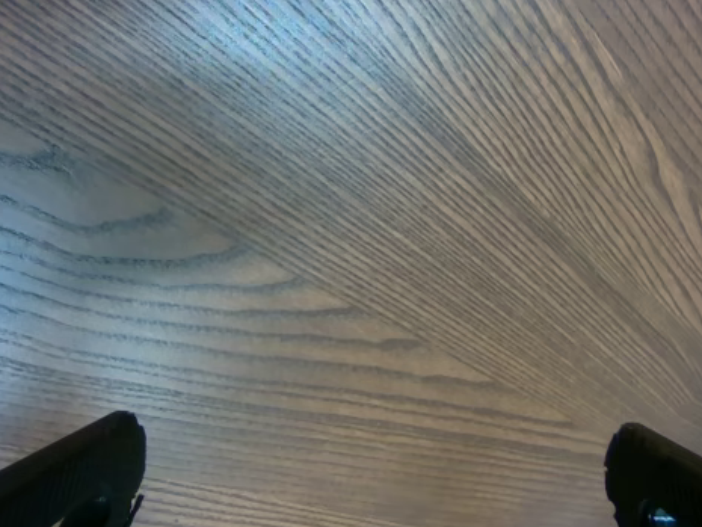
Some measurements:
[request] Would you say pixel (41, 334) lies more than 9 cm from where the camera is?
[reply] Yes.
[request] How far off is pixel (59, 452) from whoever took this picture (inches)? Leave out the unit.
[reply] 3.0
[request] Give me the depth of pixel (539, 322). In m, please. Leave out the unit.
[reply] 0.287
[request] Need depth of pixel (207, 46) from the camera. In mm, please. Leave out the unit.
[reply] 164
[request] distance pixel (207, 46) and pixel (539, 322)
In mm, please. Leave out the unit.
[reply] 228
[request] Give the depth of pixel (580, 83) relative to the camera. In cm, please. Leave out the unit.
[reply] 22.1
